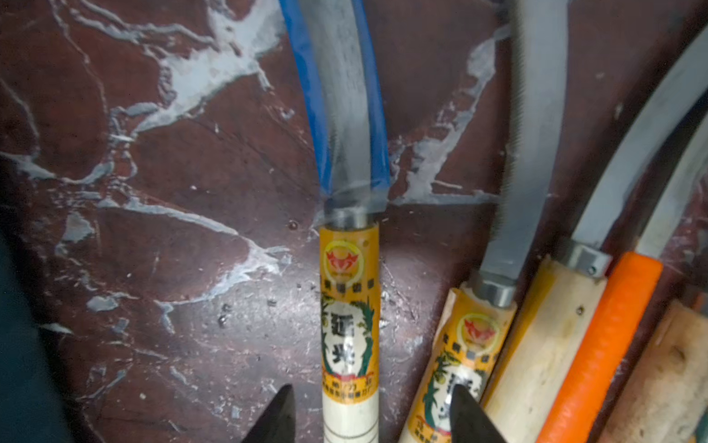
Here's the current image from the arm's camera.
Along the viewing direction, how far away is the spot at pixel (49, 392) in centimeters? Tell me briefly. About 13.6 cm from the camera.
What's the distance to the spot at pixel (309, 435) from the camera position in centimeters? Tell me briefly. That's 15.1 cm.
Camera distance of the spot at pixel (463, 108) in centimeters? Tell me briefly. Depth: 10.4 cm.
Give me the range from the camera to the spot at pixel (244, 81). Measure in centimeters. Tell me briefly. Around 10.7 cm.
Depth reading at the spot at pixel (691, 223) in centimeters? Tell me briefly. It's 11.0 cm away.
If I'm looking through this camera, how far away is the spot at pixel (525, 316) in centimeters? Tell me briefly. That's 11.3 cm.
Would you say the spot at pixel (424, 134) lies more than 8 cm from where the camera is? yes
